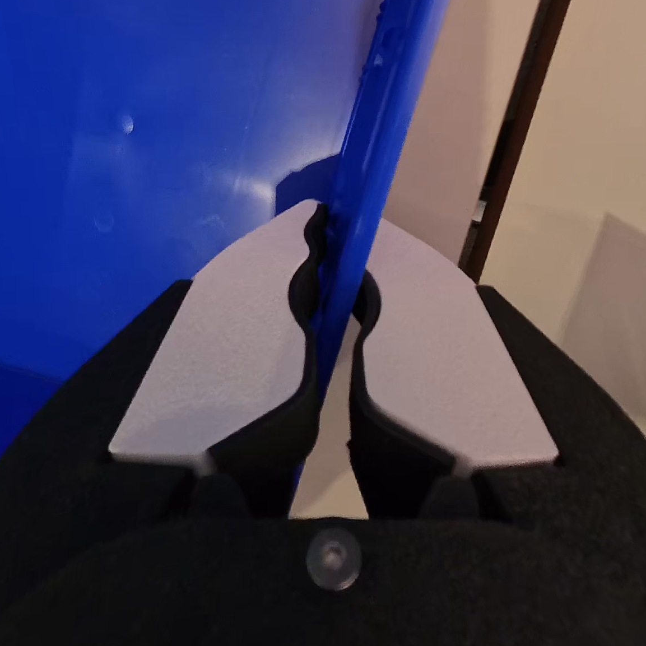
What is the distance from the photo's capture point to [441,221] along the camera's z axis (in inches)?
7.41

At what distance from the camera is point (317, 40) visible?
0.514 feet

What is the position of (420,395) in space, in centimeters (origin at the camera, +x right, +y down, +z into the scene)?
(1.6, 1.0, 7.4)

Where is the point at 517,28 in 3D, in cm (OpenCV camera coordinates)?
(7.6, -11.4, 15.4)

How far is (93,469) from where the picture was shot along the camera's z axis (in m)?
0.066

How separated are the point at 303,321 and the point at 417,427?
44mm

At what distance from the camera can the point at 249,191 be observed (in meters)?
0.184

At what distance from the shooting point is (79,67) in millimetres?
169

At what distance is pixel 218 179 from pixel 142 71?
5.1 cm

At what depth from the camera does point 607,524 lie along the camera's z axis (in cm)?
6.0

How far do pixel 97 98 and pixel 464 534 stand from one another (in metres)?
0.198

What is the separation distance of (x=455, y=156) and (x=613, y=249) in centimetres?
9.8

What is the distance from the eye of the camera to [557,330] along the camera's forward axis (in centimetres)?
23.0

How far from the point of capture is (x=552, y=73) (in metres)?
0.181

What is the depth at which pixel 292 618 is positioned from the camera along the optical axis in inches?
1.98

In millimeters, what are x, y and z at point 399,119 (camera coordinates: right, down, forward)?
(15, -41, 83)
